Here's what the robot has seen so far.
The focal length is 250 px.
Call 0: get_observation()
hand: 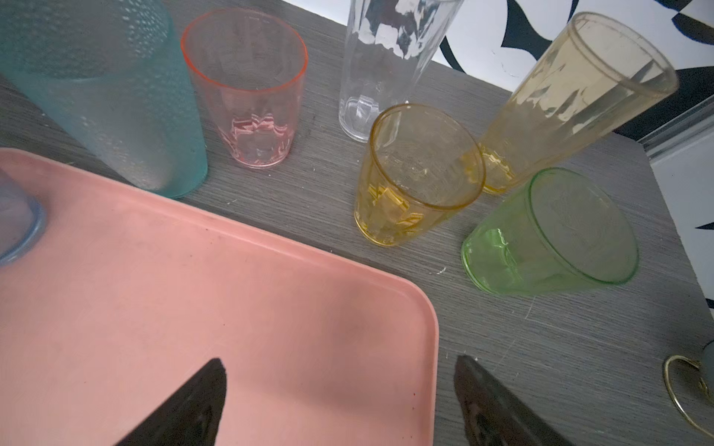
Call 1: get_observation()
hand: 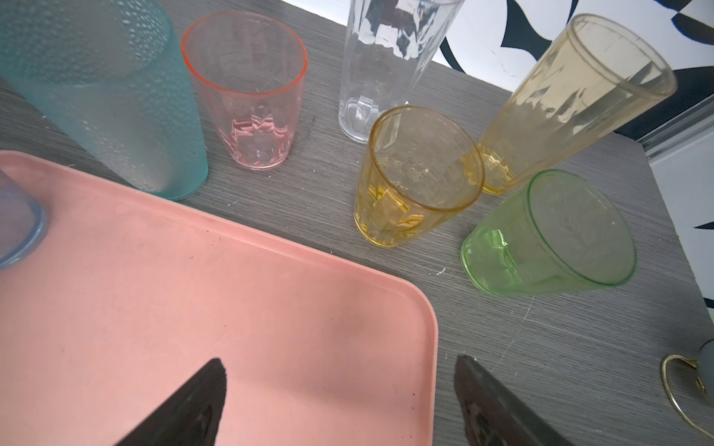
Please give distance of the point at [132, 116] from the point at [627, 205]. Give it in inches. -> 20.9 inches
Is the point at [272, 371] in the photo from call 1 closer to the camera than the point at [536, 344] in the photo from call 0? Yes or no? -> yes
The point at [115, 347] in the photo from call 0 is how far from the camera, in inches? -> 6.5 inches
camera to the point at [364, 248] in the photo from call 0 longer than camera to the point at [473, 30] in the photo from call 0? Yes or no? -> no
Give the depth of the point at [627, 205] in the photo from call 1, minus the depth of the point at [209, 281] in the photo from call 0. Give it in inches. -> 5.5 inches
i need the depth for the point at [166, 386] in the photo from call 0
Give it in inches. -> 6.4 inches
